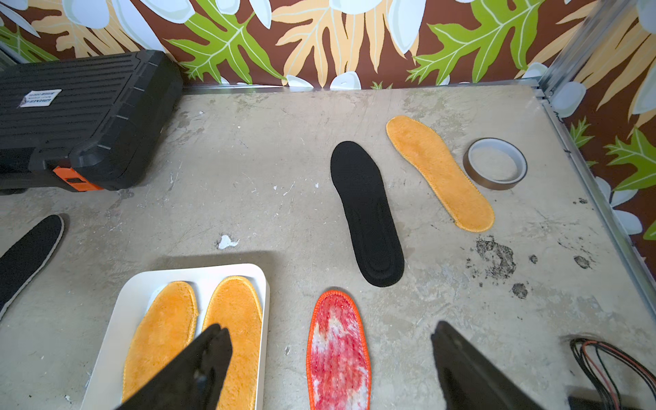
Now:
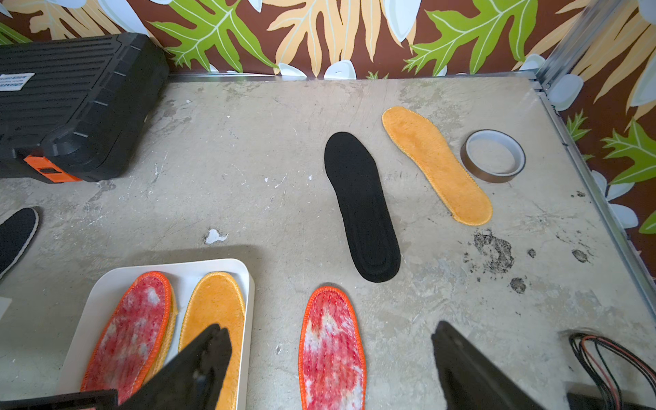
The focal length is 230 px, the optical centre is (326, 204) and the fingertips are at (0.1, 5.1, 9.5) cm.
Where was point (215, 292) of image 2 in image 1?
[233, 295]
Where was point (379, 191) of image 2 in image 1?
[383, 199]
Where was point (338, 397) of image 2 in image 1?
[344, 396]
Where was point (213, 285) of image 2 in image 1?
[231, 289]
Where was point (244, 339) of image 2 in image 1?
[262, 340]
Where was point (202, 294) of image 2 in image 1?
[221, 297]
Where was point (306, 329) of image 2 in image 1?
[313, 331]
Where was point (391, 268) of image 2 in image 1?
[395, 273]
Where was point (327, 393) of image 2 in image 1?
[333, 393]
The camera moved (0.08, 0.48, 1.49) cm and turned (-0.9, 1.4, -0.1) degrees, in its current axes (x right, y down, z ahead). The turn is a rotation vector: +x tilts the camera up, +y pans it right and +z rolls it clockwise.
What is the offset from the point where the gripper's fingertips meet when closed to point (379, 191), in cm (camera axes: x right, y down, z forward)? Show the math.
Same point in image 1: (383, 199)
Lens distortion: small
Without the rotation = (383, 199) rotated by (0.9, -1.4, 0.1) degrees = (377, 196)
Parallax in y = 196 − 191 = 5 px, too small to triangulate
Depth ≈ 34.3 cm
Right of the camera = (x − centre x) × depth ÷ focal length = (379 − 326) × 34.3 ÷ 230 = 7.9 cm
Down from the camera = (y − centre y) × depth ÷ focal length = (191 − 204) × 34.3 ÷ 230 = -1.9 cm
From the fingertips = (right, down, depth) − fingertips = (7.9, -1.9, 34.3) − (0.1, 5.1, 9.5) = (7.8, -7.0, 24.8) cm
Between the fingers? no
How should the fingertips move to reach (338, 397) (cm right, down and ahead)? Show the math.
Same point in image 1: (344, 396)
Lens distortion: small
Without the rotation = (344, 396) rotated by (0.9, -1.4, 0.1) degrees = (338, 390)
Parallax in y = 390 − 397 = -7 px, too small to triangulate
Depth ≈ 24.0 cm
Right of the camera ≈ 1.2 cm
Down from the camera ≈ 18.8 cm
From the fingertips = (right, down, depth) − fingertips = (1.2, 18.8, 24.0) − (0.1, 5.1, 9.5) = (1.1, 13.7, 14.5) cm
Between the fingers? no
